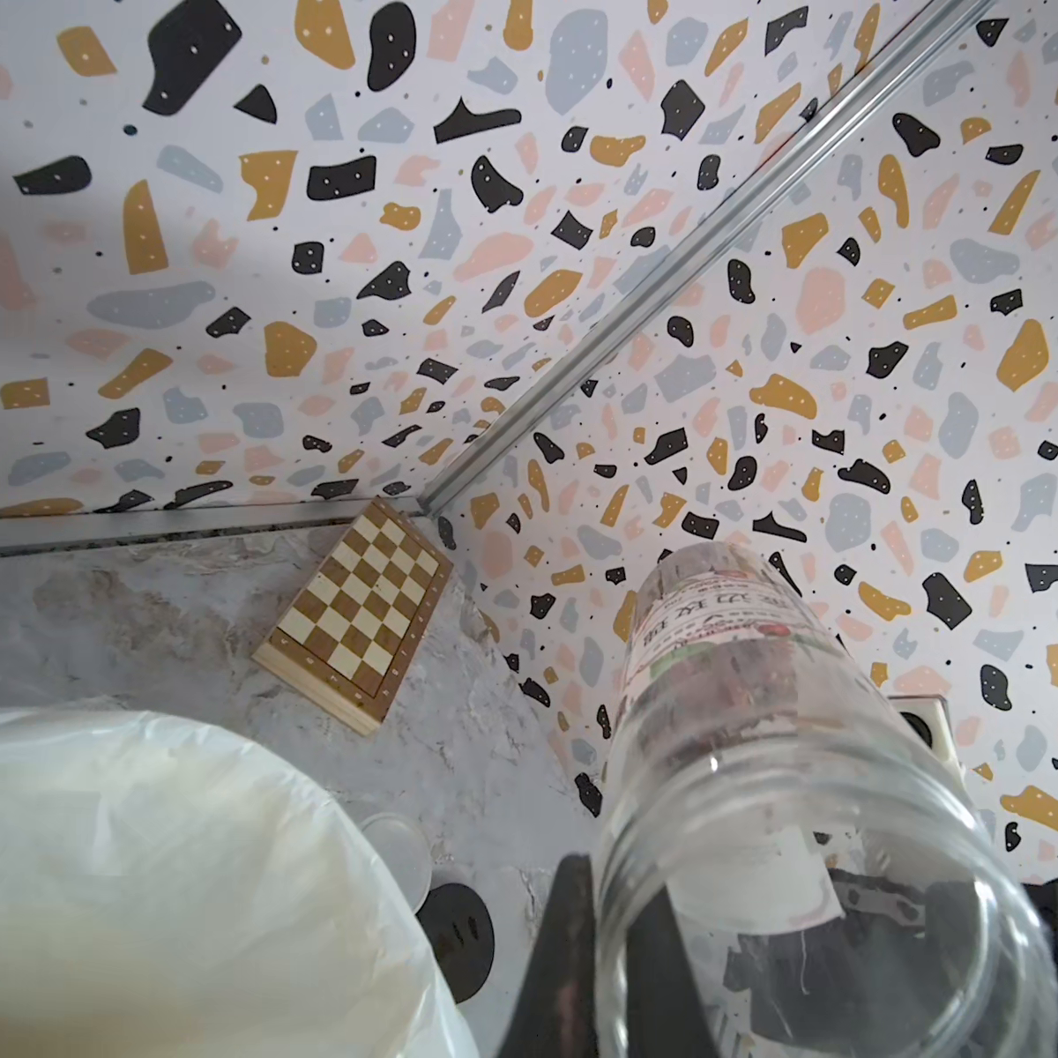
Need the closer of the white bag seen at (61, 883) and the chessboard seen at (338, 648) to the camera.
the white bag

